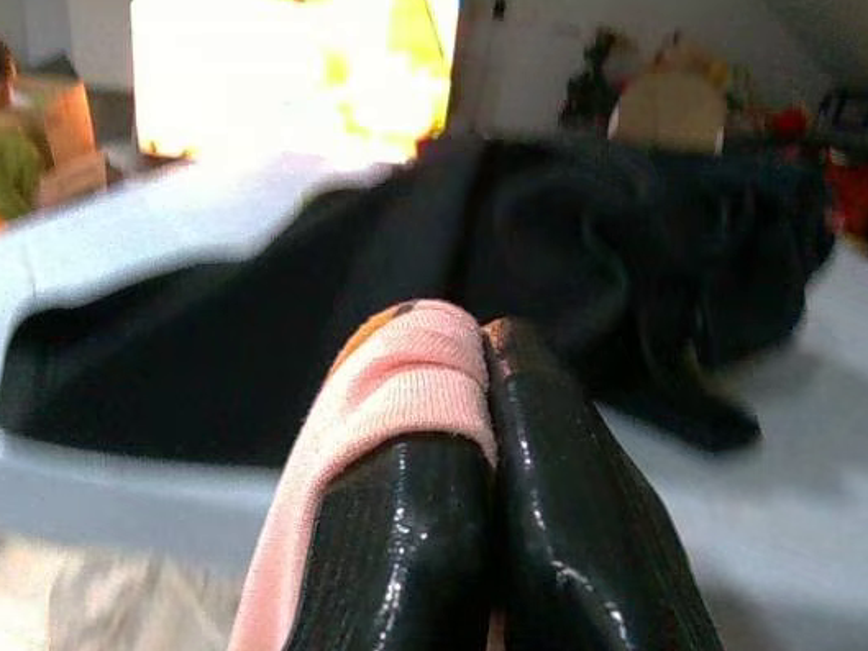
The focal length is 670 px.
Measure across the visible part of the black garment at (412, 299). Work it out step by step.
Actual size: about 34.7 cm
Opposite edges: (36, 314), (805, 285)
Apparent size = sqrt((805 - 36)^2 + (314 - 285)^2) = 770 px
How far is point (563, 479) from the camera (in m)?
0.061
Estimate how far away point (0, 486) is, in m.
0.238
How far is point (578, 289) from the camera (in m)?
0.263
